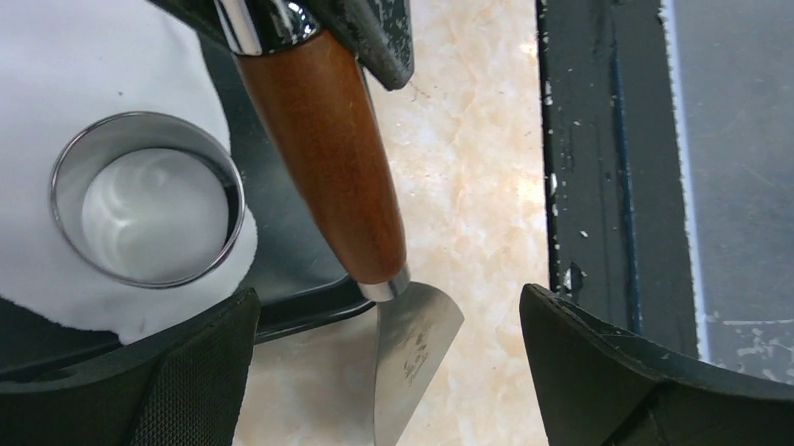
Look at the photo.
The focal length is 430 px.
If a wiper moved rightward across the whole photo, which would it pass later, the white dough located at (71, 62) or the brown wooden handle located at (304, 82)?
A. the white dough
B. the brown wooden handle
B. the brown wooden handle
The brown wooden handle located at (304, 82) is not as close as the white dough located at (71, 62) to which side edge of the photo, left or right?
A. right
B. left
B. left
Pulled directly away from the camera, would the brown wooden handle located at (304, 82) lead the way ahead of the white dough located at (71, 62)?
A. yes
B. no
B. no
